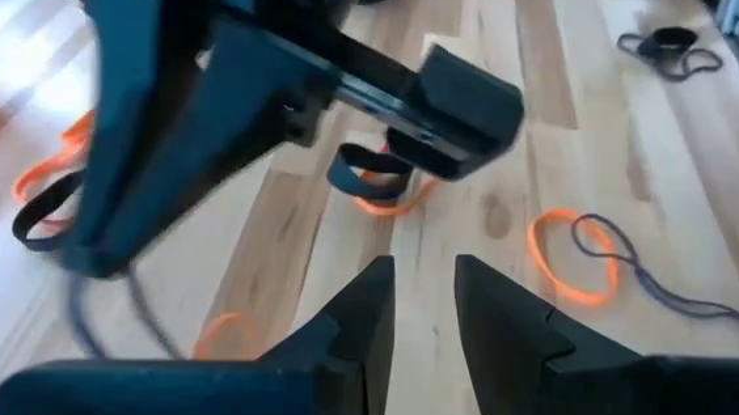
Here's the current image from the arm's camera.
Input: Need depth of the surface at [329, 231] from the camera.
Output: 257 mm
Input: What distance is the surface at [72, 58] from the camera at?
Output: 335 mm
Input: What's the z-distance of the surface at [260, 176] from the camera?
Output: 279 mm
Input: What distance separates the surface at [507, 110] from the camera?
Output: 108 mm
